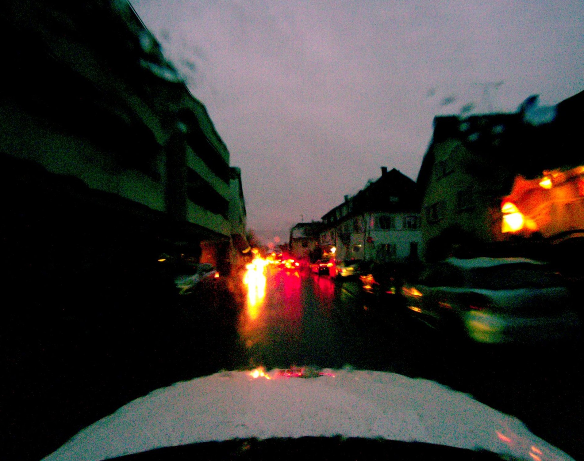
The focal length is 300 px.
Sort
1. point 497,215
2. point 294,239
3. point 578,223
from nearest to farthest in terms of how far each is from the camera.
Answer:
point 578,223 → point 497,215 → point 294,239

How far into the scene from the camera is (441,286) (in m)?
4.78

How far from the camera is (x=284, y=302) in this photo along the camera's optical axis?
10.1 m

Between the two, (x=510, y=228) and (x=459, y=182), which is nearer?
(x=510, y=228)

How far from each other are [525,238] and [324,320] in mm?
10170

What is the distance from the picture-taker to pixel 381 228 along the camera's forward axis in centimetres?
3746

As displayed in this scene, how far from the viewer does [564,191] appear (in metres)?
10.3

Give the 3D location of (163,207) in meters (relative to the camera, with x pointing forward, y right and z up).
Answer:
(13.55, -5.76, 0.98)

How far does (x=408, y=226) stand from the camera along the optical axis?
37934 millimetres

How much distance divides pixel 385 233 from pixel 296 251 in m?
34.4

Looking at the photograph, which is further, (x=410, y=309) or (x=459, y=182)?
(x=459, y=182)

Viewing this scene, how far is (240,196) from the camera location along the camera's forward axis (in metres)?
32.4

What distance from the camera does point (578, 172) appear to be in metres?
9.29

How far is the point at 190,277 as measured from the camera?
12.5 meters

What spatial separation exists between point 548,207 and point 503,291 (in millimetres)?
10064

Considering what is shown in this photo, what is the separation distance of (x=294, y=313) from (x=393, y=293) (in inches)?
122

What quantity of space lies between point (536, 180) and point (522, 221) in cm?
263

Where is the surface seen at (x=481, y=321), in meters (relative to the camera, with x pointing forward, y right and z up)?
(3.85, 2.52, -1.20)

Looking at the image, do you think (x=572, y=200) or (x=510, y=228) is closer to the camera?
(x=572, y=200)

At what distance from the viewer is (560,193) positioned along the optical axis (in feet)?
34.2

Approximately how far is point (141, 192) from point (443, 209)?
57.9 feet

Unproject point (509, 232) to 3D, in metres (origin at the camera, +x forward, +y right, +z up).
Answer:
(14.40, 10.56, -0.13)

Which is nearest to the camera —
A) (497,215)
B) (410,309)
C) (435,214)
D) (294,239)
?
(410,309)
